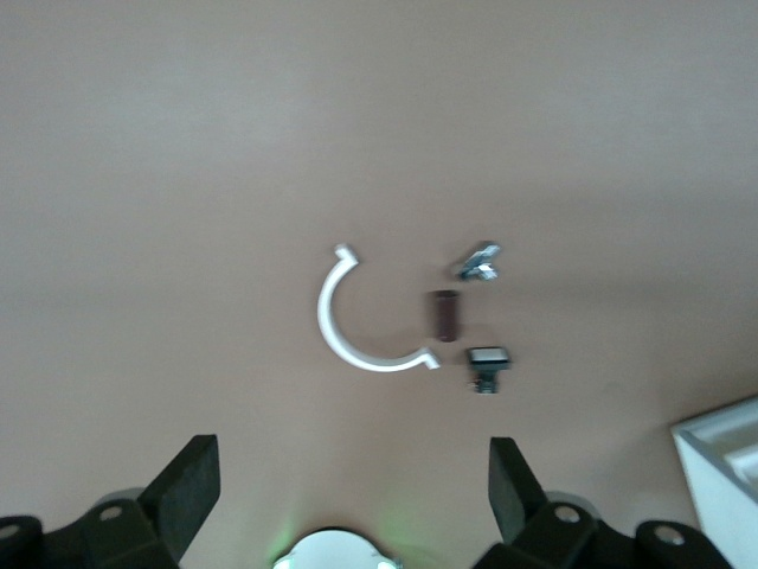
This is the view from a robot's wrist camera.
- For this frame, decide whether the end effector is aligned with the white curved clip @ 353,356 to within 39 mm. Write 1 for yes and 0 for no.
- 0
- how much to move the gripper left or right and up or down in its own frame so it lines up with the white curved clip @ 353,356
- 2.8 cm to the left and 6.2 cm down
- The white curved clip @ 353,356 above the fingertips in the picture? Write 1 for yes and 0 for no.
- 1
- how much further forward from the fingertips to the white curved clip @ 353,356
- 43.1 cm
